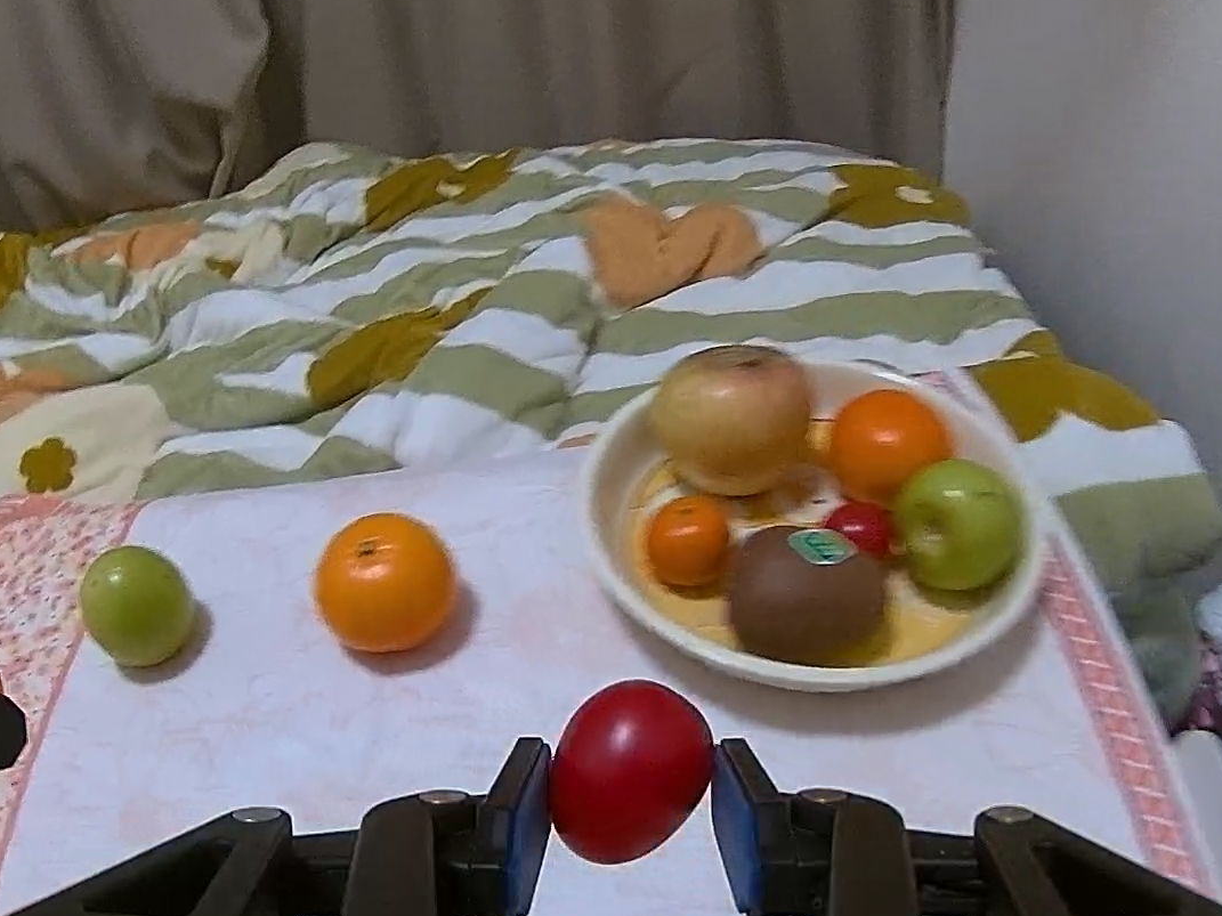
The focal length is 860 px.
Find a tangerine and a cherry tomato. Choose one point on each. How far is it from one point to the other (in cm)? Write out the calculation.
Tangerine: at (382, 573), depth ≈ 31.9 cm
Cherry tomato: at (636, 759), depth ≈ 13.0 cm
Gap across the image ≈ 9.8 cm
Depth gap = 31.9 - 13.0 = 18.9 cm
Distance = √(gap across the image² + depth gap²) = √(9.8² + 18.9²) = 21.3 cm
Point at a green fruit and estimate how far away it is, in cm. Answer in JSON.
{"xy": [135, 599], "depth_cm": 32.1}
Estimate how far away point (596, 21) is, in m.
1.205
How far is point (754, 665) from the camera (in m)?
0.286
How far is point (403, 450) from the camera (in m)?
0.680
